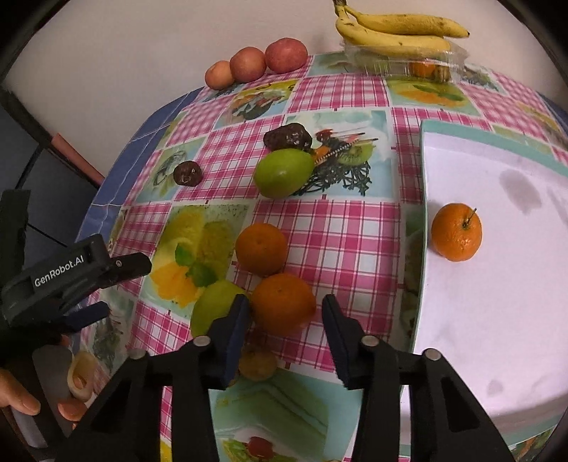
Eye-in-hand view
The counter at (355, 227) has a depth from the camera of 15.1 cm.
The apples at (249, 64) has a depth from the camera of 29.7 cm.
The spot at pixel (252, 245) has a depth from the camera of 14.1 cm.
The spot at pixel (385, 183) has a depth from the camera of 15.6 cm.
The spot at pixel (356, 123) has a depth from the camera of 18.9 cm.
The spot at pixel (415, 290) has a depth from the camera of 11.9 cm.
